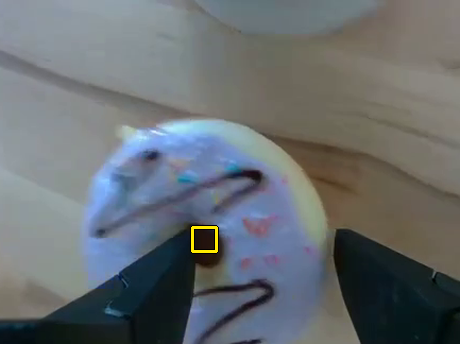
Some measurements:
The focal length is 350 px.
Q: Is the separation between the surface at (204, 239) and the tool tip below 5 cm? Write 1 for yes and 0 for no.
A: 1
